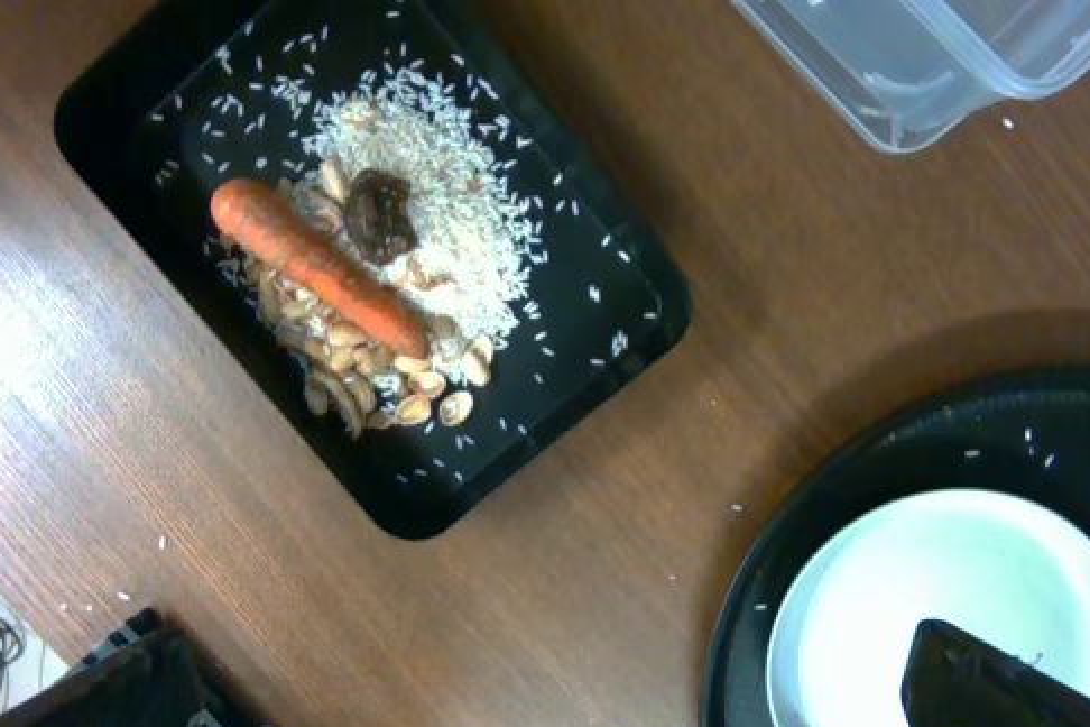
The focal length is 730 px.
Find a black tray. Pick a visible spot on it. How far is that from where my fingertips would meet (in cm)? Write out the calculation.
Where the fingertips would meet: at (551, 663), depth ≈ 9.5 cm
Black tray: at (413, 479), depth ≈ 38.4 cm
Forward = object depth - fingertip depth = 38.4 - 9.5 = 28.9 cm
Right of the fingertips ≈ -7.5 cm
Down from the fingertips ≈ 0.5 cm
Total distance = sqrt(forward^2 + right^2 + down^2) = sqrt(28.9^2 + (-7.5)^2 + 0.5^2) = 29.9 cm
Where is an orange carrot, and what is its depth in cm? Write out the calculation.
Location: (254, 214)
Opposite edges: (218, 188), (428, 350)
Span in pixels = sqrt((428 - 218)^2 + (350 - 188)^2) = 265 px
Actual span ≈ 12.2 cm
Distance = focal length * actual span / span in pixels = 730 * 12.2 / 265 = 33.6 cm
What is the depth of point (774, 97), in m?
0.36
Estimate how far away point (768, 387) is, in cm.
37.6
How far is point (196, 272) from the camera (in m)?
0.37
